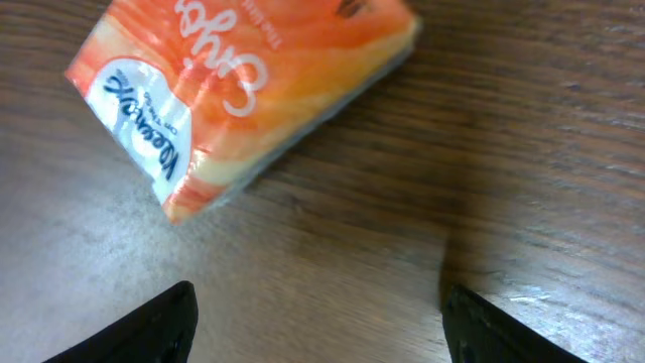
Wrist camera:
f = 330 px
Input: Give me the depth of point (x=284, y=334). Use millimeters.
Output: 118mm
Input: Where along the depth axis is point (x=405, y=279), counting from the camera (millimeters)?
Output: 100mm
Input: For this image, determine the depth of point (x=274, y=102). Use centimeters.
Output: 6.7cm
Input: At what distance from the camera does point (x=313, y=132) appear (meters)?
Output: 0.097m
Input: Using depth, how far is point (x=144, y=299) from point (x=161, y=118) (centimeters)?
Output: 9.4cm
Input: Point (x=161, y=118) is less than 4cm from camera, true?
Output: no
